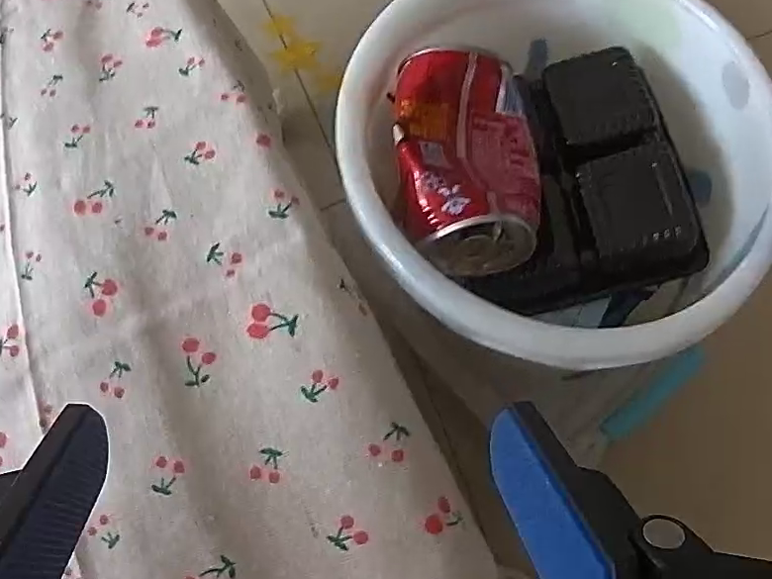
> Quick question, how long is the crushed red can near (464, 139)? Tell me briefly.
Somewhere around 3.6 inches.
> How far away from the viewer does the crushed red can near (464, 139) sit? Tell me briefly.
Approximately 9.2 inches.
